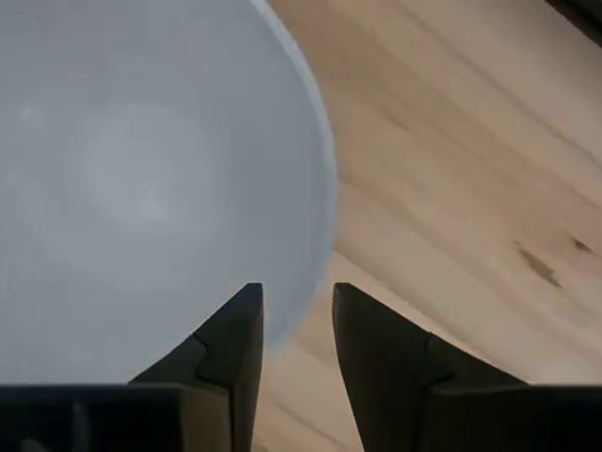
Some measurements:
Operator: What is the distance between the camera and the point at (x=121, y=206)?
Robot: Around 18.9 cm
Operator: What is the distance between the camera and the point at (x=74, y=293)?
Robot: Around 18.9 cm
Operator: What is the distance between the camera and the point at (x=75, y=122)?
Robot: Around 17.9 cm
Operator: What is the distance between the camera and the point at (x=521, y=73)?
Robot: Around 18.0 cm
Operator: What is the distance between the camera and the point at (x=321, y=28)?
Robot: Around 17.3 cm
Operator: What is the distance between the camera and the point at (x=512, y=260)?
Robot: Around 19.9 cm
